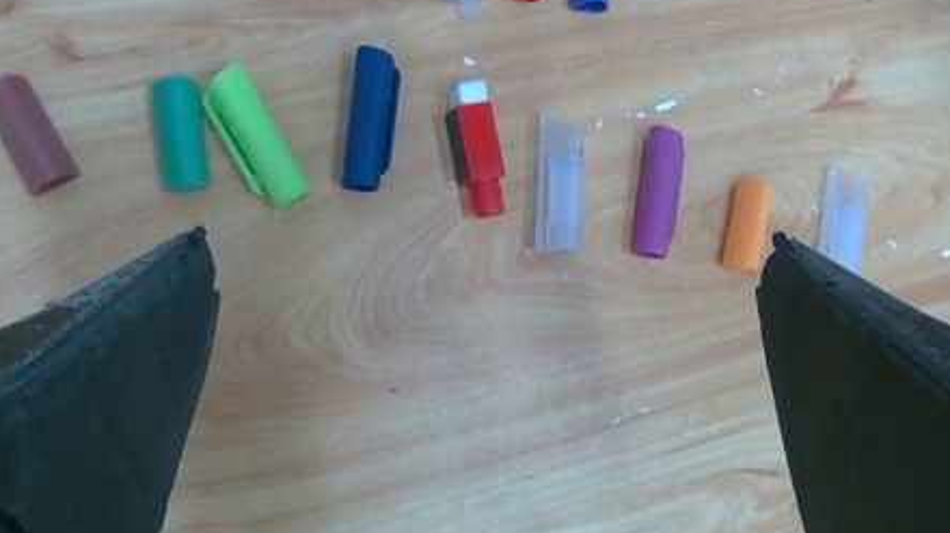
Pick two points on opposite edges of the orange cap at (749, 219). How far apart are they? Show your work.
True size ≈ 3.2 cm
Endpoints: (739, 270), (758, 177)
Size in the image = √((758 - 739)² + (270 - 177)²) = 95 px
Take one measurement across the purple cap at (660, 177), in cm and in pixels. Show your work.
True size ≈ 4.3 cm
Endpoints: (650, 258), (667, 127)
Size in the image = √((667 - 650)² + (258 - 127)²) = 132 px
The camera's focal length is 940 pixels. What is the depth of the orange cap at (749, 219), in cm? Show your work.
Depth = focal length · true size / size in the image = 940 · 3.2 / 95 = 31.7 cm
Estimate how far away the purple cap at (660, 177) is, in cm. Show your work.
Depth = focal length · true size / size in the image = 940 · 4.3 / 132 = 30.6 cm
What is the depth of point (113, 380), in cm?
10.8
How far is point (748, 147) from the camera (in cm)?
32.4
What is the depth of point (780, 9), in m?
0.342
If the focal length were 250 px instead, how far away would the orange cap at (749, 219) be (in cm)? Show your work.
Depth = focal length · true size / size in the image = 250 · 3.2 / 95 = 8.4 cm
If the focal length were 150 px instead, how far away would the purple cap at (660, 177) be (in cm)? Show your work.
Depth = focal length · true size / size in the image = 150 · 4.3 / 132 = 4.9 cm
